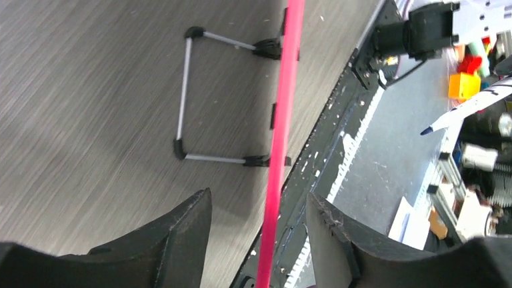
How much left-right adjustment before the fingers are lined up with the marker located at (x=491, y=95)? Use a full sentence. Centering the tool tip on the marker located at (x=491, y=95) calls for a sideways translation of 13.9 centimeters right.
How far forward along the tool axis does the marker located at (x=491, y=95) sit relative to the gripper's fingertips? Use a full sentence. The marker located at (x=491, y=95) lies ahead of the gripper tips, along the gripper axis, by 5.7 centimeters.
